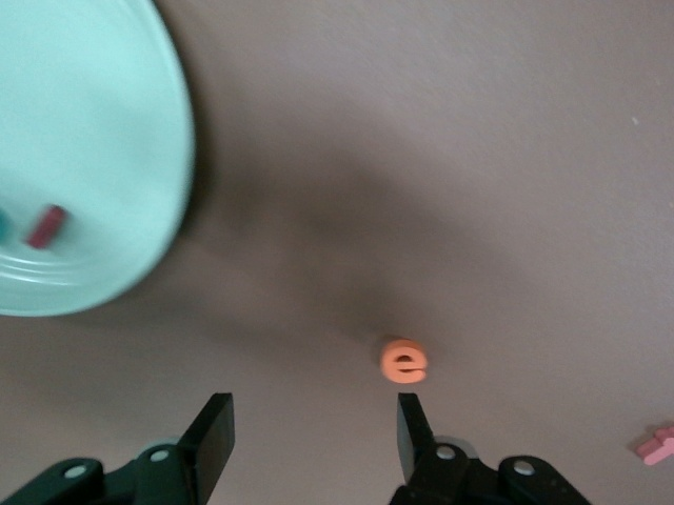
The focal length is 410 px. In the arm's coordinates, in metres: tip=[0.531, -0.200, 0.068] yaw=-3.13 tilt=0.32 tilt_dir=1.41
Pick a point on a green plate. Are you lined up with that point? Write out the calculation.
Green plate: pixel (97, 126)
Spot straight below the gripper: (328, 315)
Error right in the picture ~ -0.110 m
Error up in the picture ~ 0.105 m
Picture right, in the arm's axes = (cos(yaw), sin(yaw)) = (cos(-3.13), sin(-3.13)) = (-1.000, -0.012)
Picture up, in the arm's axes = (-sin(yaw), cos(yaw)) = (0.012, -1.000)
Move = error right * picture right + error up * picture up = -0.110 * (-1.000, -0.012) + 0.105 * (0.012, -1.000) = (0.111, -0.104) m
Target = tip + move = (0.531, -0.200) + (0.111, -0.104) = (0.642, -0.304) m
Distance to move = sqrt(0.111**2 + (-0.104)**2) = 0.152 m
Lined up (within 0.02 m)? 0.152 >= 0.02, so no
